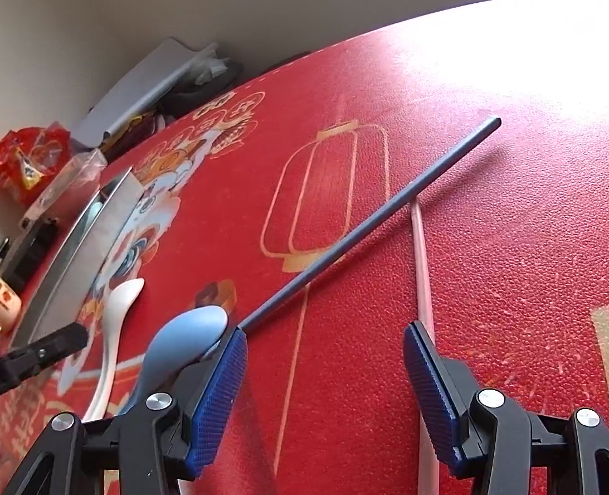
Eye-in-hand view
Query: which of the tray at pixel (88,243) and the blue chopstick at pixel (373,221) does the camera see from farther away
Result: the tray
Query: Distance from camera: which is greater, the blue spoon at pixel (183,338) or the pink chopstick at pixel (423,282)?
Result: the blue spoon
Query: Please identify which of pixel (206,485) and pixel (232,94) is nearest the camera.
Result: pixel (206,485)
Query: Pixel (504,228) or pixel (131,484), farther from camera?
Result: pixel (504,228)
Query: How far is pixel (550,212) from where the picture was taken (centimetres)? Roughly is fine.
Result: 13 centimetres
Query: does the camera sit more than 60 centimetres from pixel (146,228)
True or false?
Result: false
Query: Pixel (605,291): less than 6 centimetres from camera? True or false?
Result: false
